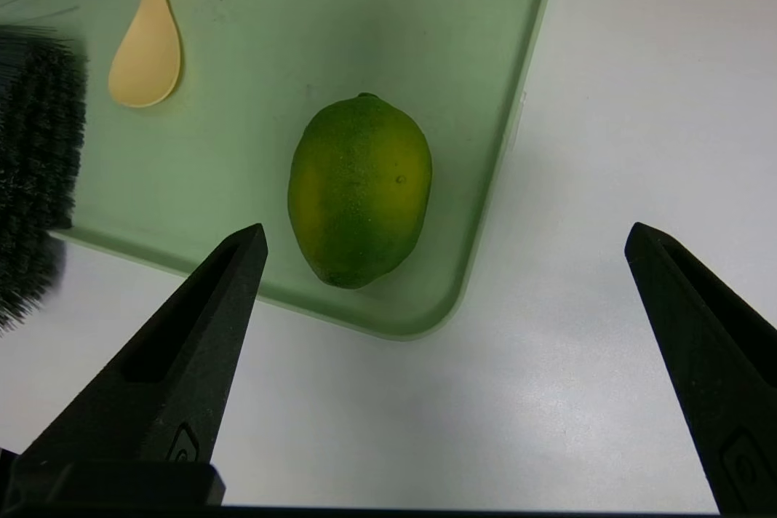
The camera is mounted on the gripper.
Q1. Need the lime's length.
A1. Probably 3.2 in.

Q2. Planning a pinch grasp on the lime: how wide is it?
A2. Maybe 2.3 in.

